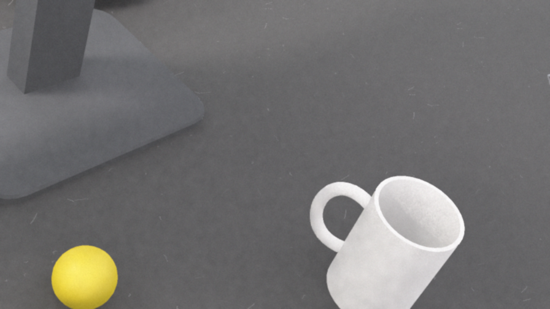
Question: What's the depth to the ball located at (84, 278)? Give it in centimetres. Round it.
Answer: 51

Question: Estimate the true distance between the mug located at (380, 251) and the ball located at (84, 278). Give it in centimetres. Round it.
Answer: 20

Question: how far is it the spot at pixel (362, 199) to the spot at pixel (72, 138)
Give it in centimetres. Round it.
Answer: 23

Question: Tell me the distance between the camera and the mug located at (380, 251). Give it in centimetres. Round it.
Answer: 56

